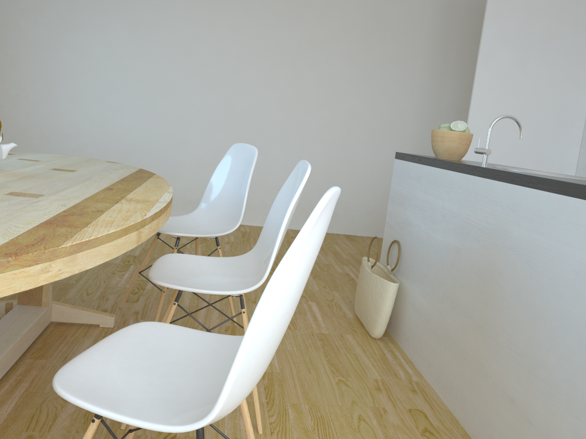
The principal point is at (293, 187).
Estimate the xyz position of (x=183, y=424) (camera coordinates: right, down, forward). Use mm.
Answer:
(-184, 400, 853)

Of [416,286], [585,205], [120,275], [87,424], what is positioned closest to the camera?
[585,205]

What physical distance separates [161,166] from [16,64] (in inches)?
62.1

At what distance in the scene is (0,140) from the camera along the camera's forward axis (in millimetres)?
1767

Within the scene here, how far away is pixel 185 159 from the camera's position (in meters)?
4.94

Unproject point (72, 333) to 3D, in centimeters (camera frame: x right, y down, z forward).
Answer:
(-97, 64, 222)

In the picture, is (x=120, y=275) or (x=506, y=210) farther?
(x=120, y=275)

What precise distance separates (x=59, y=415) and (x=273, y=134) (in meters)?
3.66

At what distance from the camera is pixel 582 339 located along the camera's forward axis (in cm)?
132

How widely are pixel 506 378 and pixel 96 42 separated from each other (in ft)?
14.5

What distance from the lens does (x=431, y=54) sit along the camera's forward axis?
512 cm

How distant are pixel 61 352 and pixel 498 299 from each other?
1.69 metres

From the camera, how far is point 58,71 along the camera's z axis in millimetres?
4685

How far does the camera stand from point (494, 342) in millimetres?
1715

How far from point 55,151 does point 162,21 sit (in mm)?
1587

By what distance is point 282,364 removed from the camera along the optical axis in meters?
2.17

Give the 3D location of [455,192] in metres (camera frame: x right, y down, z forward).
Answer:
(0.68, 0.02, 2.11)

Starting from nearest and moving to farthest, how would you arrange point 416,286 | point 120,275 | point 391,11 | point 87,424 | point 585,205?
point 585,205, point 87,424, point 416,286, point 120,275, point 391,11

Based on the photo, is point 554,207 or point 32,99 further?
point 32,99

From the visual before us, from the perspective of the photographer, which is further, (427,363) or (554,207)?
(427,363)

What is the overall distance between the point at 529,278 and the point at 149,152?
399 centimetres

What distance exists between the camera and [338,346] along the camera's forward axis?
2438 millimetres

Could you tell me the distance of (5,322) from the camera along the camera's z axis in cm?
203
